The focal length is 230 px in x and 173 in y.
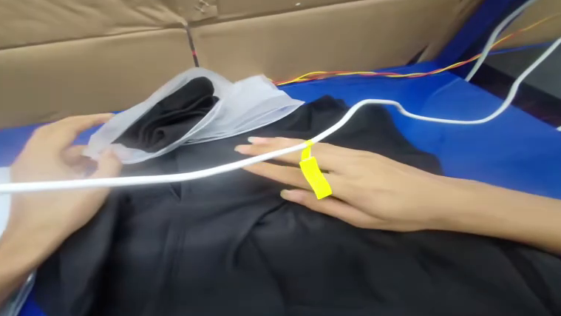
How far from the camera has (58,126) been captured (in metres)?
0.163

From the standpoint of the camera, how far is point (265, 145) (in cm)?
21.0

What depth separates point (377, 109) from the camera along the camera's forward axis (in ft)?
0.978

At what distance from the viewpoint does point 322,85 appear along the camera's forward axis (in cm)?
41.8

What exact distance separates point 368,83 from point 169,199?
395 millimetres

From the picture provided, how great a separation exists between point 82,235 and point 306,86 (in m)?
0.401

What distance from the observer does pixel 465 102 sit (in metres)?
0.496

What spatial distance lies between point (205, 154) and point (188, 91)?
0.317ft

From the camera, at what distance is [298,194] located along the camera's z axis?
7.54 inches

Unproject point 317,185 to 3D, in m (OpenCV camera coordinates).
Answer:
(0.023, 0.025, 0.167)

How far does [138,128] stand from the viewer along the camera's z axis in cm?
20.8

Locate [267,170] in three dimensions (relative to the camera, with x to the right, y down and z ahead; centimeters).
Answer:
(-1.1, 1.3, 18.6)

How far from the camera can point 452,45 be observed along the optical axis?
431mm

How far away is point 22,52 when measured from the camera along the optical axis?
23.0cm

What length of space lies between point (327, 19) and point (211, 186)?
319 millimetres

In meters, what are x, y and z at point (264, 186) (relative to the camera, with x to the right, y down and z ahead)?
(-0.016, 0.035, 0.216)
